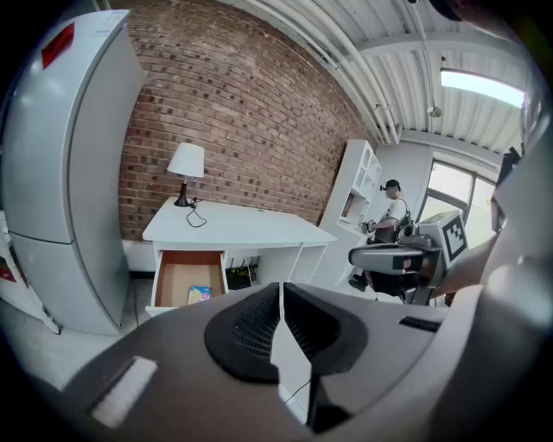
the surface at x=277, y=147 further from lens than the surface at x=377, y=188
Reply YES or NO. NO
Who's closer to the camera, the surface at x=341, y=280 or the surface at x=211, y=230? surface at x=211, y=230
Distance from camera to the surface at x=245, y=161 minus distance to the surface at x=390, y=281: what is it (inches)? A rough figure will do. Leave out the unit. 34
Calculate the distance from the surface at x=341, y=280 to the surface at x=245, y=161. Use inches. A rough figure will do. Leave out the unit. 72
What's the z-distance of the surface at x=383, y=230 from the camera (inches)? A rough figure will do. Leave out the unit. 56
